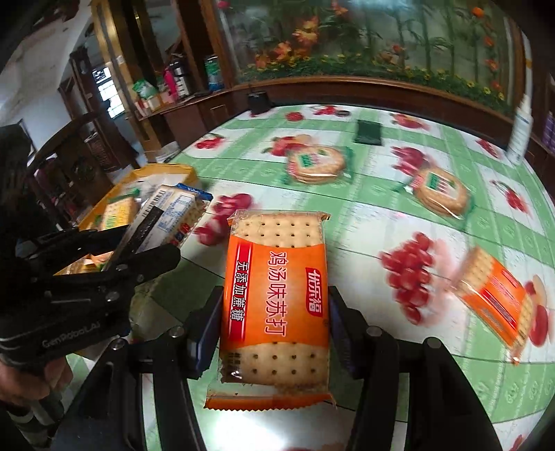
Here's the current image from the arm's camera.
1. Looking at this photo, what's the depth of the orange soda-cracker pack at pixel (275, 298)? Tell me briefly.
4.1 inches from the camera.
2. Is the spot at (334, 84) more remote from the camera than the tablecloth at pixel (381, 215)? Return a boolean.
True
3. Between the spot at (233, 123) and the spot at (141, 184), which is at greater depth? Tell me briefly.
The spot at (233, 123) lies farther out.
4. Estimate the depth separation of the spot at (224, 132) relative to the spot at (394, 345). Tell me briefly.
Roughly 15.5 inches.
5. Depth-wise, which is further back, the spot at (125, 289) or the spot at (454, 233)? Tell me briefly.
My answer is the spot at (454, 233).
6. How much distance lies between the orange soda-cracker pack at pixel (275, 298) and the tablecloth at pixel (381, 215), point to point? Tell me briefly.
Approximately 6.2 inches.
